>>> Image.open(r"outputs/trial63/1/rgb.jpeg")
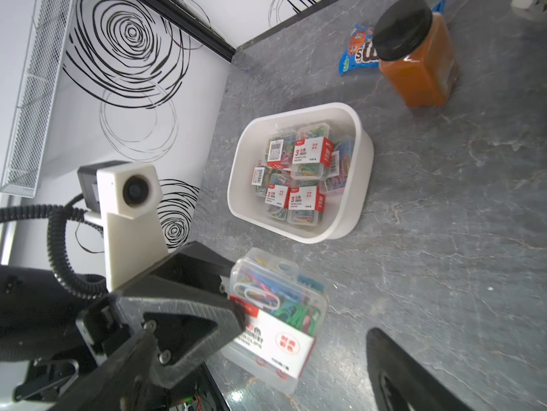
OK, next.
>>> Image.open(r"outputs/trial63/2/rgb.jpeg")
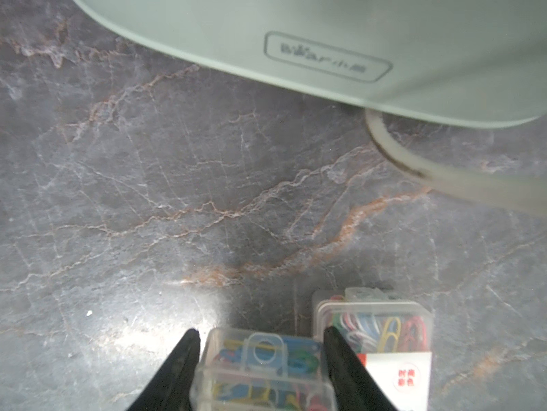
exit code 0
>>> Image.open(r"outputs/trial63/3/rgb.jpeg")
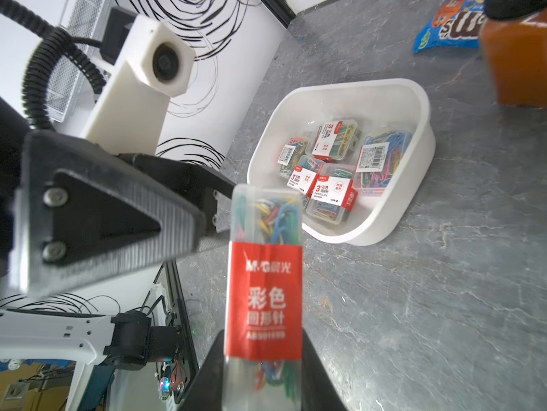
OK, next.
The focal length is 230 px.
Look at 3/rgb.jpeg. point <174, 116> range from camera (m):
0.608
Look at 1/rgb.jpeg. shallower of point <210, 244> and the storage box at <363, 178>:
storage box at <363, 178>
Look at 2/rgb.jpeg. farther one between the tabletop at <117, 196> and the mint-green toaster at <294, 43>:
tabletop
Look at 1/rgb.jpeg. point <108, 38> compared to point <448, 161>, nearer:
point <448, 161>
